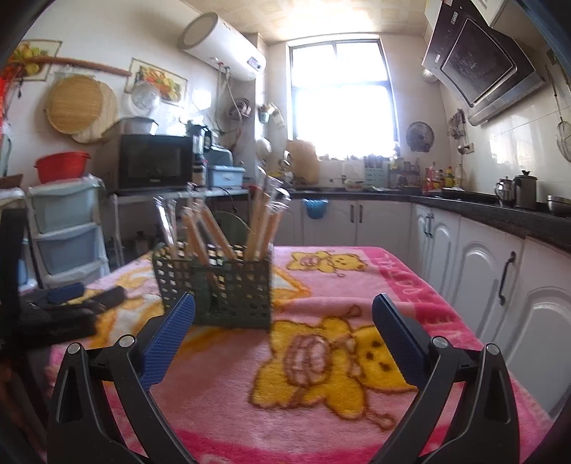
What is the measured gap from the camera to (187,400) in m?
0.16

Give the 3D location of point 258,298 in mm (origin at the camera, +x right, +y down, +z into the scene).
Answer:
(-34, 84, 283)

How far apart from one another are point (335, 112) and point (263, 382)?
2409 mm

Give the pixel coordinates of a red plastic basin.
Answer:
(60, 165)

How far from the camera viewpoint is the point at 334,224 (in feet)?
5.20

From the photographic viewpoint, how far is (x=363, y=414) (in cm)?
14.0

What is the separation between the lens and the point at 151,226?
1.27 m

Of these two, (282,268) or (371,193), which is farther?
(371,193)

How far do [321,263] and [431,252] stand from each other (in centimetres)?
75.4

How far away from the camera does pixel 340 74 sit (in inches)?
75.40

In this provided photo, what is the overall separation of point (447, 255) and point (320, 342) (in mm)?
782

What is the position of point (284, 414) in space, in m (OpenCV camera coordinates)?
(0.001, 0.164, 0.151)

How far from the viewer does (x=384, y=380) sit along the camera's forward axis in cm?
17.8

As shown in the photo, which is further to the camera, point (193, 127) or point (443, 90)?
point (443, 90)

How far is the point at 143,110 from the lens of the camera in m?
1.03

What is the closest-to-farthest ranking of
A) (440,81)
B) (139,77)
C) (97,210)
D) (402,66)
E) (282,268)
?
(282,268)
(97,210)
(139,77)
(440,81)
(402,66)

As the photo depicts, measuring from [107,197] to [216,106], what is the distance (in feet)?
4.75

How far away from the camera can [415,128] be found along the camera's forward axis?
64.12 inches
